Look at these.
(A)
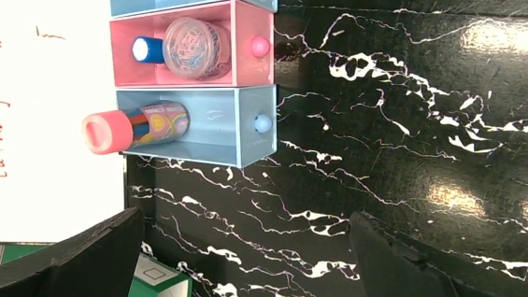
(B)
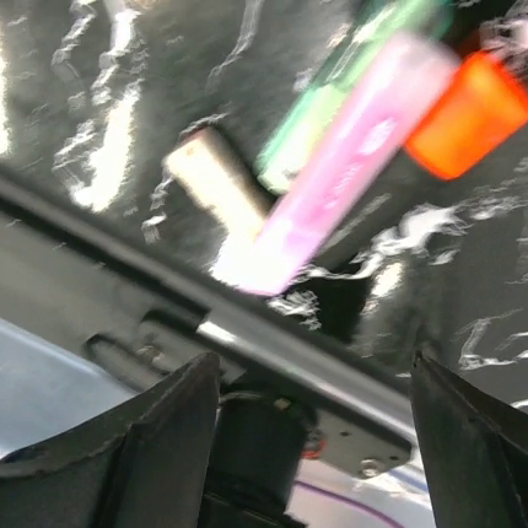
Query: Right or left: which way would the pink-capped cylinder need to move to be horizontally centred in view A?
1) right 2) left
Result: 1
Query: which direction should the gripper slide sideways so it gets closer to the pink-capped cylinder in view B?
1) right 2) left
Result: 1
